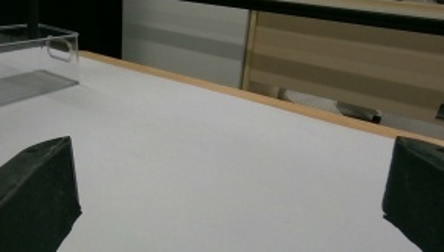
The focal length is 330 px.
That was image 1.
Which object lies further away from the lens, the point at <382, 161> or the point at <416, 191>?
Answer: the point at <382, 161>
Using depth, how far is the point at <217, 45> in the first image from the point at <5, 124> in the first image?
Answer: 1333 mm
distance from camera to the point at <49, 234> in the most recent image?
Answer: 75 mm
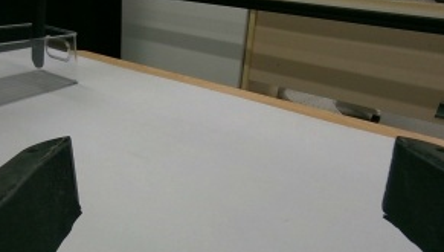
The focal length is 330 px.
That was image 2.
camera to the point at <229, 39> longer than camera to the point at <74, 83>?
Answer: yes
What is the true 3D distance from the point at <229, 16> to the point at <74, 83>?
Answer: 1172 mm
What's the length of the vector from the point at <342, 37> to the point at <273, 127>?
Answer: 1118 mm
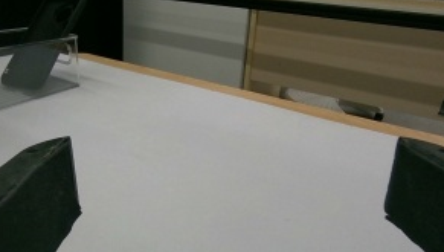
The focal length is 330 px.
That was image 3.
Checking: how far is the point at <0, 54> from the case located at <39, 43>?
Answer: 49 mm
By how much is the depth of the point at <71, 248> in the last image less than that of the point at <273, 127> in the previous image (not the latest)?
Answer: 200 mm
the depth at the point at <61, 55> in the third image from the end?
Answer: 439 mm
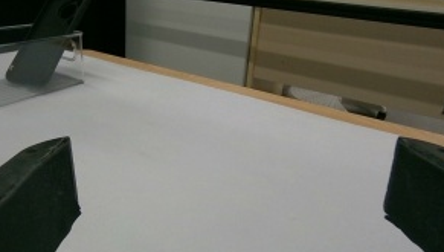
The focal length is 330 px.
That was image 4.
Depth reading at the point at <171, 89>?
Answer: 490 mm
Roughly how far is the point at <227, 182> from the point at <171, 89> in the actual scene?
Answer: 238 mm
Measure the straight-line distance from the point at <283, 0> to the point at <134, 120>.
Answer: 892 mm
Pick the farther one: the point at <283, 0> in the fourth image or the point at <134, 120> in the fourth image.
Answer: the point at <283, 0> in the fourth image
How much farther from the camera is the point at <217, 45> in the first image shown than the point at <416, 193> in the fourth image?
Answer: 1511 mm
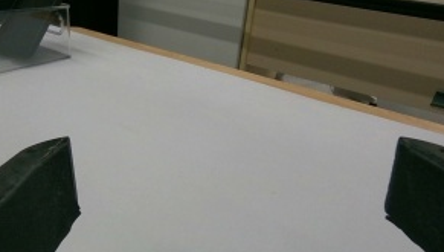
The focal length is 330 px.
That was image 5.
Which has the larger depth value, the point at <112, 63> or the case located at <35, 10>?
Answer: the point at <112, 63>
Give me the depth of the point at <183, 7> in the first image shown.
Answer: 1619 mm
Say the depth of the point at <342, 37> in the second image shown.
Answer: 1379 mm
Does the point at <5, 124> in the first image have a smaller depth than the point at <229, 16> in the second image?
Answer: yes
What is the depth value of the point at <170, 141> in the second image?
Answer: 350 mm
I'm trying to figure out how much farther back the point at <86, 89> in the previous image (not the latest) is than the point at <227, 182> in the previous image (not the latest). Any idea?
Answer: 175 mm
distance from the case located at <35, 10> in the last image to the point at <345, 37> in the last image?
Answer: 1245 mm
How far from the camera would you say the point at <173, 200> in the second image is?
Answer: 262 mm
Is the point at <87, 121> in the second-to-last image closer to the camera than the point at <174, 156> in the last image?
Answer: no
